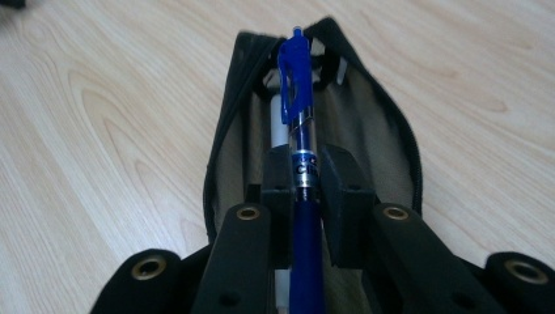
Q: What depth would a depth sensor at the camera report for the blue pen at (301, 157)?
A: 0.110 m.
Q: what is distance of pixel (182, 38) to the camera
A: 0.253 m.
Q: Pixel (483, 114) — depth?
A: 0.206 m.
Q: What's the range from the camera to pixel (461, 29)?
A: 0.237 m.
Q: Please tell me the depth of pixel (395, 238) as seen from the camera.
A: 0.062 m.
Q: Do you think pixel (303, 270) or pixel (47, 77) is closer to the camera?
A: Pixel (303, 270).
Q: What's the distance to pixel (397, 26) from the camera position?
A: 0.243 m.
